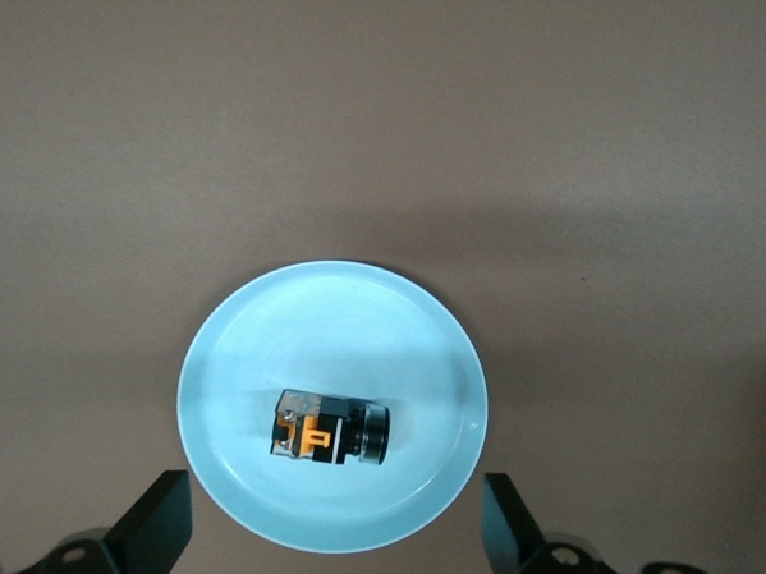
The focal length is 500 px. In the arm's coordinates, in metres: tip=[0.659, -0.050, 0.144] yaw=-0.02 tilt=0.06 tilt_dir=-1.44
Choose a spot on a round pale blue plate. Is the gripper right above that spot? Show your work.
Round pale blue plate: pixel (342, 329)
Where the gripper would land: (348, 377)
Error right in the picture ≈ -0.003 m
Error up in the picture ≈ 0.031 m
Picture right, in the arm's axes = (cos(yaw), sin(yaw)) = (cos(-0.02), sin(-0.02)) = (1.000, -0.020)
Picture up, in the arm's axes = (-sin(yaw), cos(yaw)) = (0.020, 1.000)
Move = error right · picture right + error up · picture up = -0.003 · (1.000, -0.020) + 0.031 · (0.020, 1.000) = (-0.002, 0.031) m
Target = tip + move = (0.659, -0.050) + (-0.002, 0.031) = (0.657, -0.019) m
Distance to move = √((-0.002)² + 0.031²) = 0.031 m
Lined up (within 0.02 m)? 0.031 ≥ 0.02, so no
